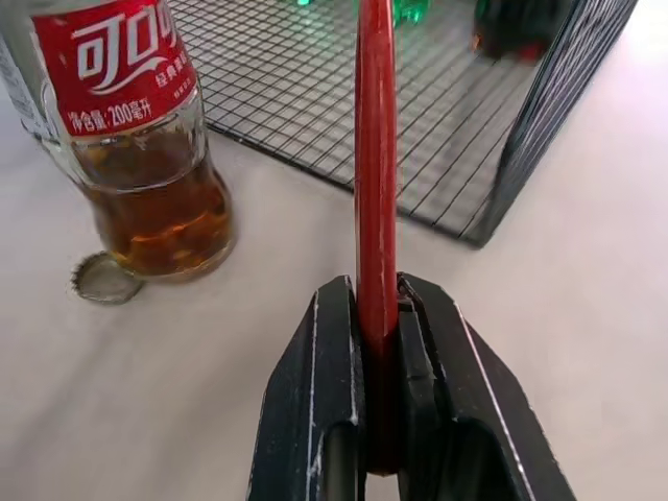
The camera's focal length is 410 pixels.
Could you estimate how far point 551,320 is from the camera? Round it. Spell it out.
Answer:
Six inches.
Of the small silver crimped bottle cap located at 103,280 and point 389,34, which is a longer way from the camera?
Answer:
The small silver crimped bottle cap located at 103,280.
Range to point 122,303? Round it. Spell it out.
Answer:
Seven inches.
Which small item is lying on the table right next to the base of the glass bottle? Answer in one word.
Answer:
Cap
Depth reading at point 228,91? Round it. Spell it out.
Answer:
Eleven inches.
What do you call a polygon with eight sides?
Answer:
An octagon
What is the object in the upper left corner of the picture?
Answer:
A glass cola bottle
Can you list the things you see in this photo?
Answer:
There is a glass cola bottle, a bottle cap, a black wire mesh basket with a few blurry items in it, and a long red object held between black gripper jaws.
